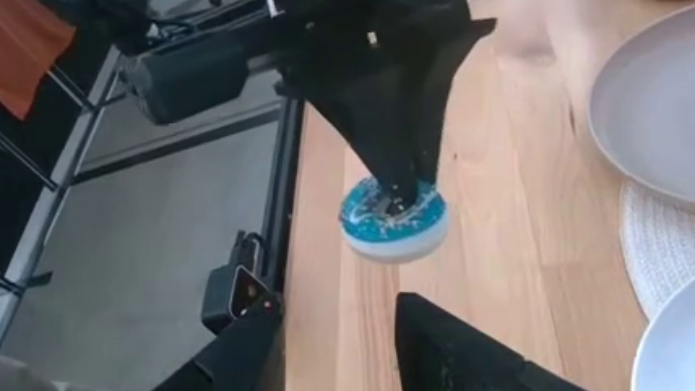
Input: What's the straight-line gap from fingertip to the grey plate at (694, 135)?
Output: 34.8 centimetres
